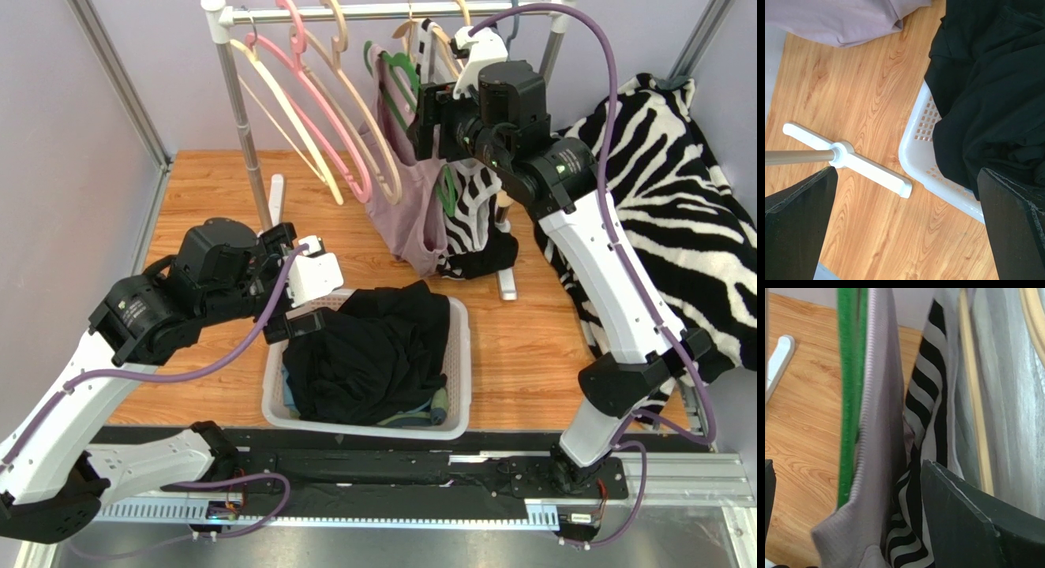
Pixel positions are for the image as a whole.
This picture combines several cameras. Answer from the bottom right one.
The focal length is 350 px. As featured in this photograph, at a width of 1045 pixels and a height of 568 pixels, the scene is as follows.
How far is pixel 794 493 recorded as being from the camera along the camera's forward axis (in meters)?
0.558

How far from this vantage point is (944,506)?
0.113 metres

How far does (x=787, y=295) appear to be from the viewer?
0.714 meters

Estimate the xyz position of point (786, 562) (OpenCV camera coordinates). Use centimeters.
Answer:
(-18.6, 21.2, 51.7)

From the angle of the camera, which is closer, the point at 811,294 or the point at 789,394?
the point at 789,394

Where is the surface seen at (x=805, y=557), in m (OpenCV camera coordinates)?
(-0.156, 0.204, 0.521)

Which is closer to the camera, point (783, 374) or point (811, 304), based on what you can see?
point (783, 374)

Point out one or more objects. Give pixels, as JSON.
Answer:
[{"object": "mauve strap", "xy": [876, 437]}, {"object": "green hanger", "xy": [853, 357]}]

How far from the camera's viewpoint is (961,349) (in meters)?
0.231

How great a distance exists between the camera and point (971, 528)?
0.297ft

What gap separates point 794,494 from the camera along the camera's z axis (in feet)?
1.828

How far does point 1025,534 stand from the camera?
7.3 centimetres

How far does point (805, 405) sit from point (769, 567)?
29.7 cm

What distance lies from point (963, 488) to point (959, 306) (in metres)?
0.144

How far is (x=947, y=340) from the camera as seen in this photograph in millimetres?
234

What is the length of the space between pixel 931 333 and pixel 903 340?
438 mm

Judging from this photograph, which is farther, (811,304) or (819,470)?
(811,304)

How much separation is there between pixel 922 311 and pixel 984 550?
0.599 m
